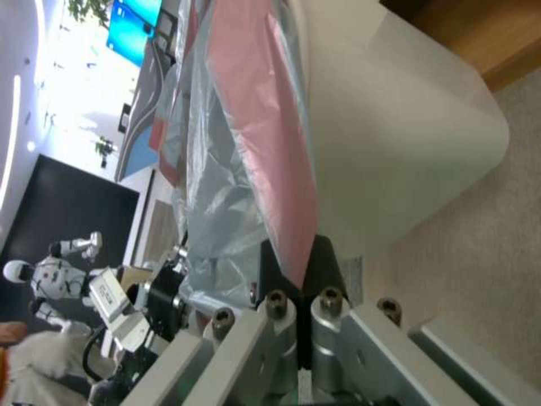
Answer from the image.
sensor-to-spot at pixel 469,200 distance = 0.49 metres
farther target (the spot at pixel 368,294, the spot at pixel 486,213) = the spot at pixel 368,294
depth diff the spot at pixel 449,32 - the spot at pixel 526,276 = 0.13 metres
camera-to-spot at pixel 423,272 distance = 0.53 metres
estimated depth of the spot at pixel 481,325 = 0.43 metres
